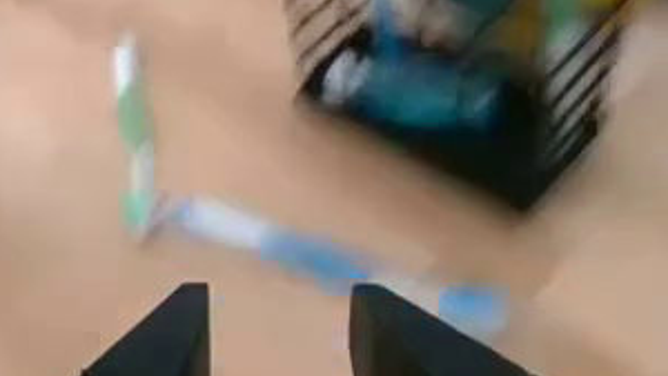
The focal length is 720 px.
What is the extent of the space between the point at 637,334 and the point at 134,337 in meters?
0.307

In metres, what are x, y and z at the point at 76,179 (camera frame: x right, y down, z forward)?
(-0.158, -0.006, 0.427)

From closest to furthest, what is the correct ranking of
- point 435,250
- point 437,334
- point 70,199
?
point 437,334, point 435,250, point 70,199

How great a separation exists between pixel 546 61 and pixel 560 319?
0.130m

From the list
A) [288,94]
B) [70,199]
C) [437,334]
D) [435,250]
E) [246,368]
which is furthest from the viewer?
[288,94]

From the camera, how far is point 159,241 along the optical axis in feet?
1.289

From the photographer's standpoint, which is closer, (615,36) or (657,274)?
(657,274)

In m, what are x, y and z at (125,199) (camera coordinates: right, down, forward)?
(-0.123, 0.006, 0.414)

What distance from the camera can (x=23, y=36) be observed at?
522 mm

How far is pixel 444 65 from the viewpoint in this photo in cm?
41.7

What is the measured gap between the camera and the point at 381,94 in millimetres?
419

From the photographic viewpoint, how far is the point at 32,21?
533 mm

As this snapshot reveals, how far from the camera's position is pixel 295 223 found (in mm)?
394

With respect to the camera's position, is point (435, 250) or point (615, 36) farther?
point (615, 36)

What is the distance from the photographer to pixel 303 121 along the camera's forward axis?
1.447 ft

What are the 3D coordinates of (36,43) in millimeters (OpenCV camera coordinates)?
(-222, -109, 514)

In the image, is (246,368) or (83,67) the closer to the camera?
(246,368)

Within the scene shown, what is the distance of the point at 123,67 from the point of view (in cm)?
48.1

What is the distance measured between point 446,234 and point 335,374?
95 millimetres

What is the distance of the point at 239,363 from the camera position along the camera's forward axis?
0.344 metres

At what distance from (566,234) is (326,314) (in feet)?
0.412

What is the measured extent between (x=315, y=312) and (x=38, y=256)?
163mm

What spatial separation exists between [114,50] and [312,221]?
21.4 centimetres
